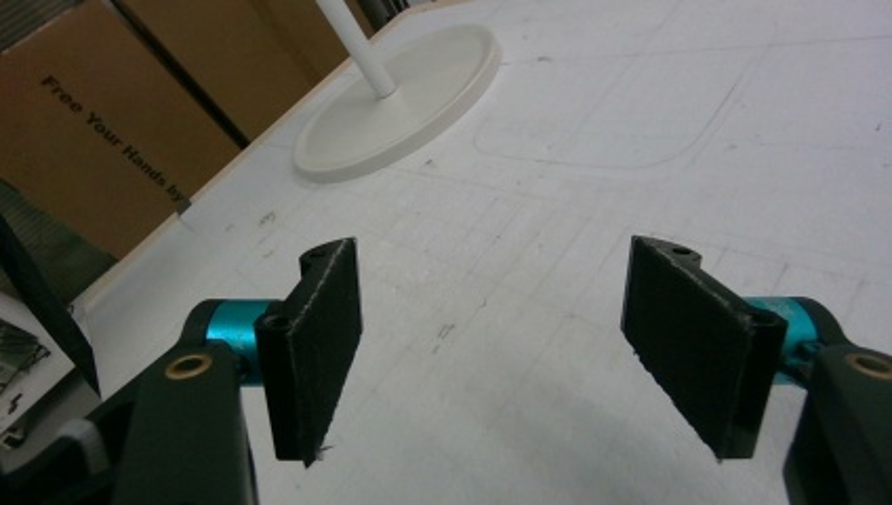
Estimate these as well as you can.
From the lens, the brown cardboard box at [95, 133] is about 155.1 centimeters away.
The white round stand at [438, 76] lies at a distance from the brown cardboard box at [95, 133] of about 169.2 centimeters.
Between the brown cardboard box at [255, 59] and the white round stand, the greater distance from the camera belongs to the brown cardboard box.
